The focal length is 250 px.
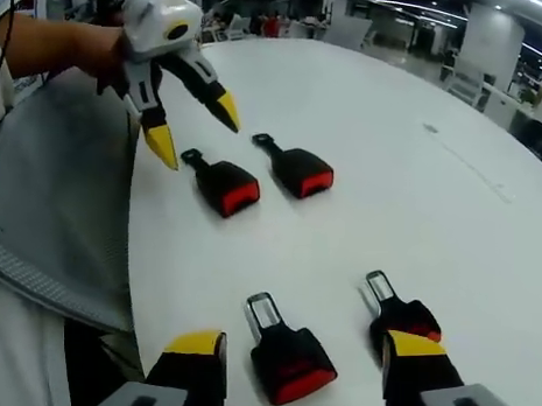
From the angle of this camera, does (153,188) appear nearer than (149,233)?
No

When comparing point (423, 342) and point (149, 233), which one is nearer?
point (423, 342)

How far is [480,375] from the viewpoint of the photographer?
0.130 metres

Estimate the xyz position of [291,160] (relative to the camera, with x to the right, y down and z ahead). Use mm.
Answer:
(26, -55, 313)

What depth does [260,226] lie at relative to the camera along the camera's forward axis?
0.271 meters

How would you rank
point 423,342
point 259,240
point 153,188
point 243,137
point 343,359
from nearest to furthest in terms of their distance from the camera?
point 423,342 → point 343,359 → point 259,240 → point 153,188 → point 243,137

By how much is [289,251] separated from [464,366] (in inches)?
8.70

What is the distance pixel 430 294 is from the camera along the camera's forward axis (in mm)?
206

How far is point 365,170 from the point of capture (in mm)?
368

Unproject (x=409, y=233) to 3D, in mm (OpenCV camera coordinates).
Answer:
(171, 35, 271)

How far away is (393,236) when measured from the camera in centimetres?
26.6

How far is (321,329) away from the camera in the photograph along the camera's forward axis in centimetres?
18.5

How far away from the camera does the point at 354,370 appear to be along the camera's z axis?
6.15 inches

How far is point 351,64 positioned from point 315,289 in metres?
0.959

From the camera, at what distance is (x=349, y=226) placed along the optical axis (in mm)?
275

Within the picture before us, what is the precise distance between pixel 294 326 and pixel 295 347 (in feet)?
0.115

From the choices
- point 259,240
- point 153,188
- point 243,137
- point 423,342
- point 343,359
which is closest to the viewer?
point 423,342

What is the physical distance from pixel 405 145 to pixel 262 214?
357 millimetres

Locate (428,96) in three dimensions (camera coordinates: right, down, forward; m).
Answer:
(0.543, -0.405, 0.697)

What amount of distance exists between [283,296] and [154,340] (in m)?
0.123

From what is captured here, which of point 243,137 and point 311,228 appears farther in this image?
point 243,137

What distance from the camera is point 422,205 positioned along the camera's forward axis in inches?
12.32

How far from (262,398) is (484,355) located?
0.229 m
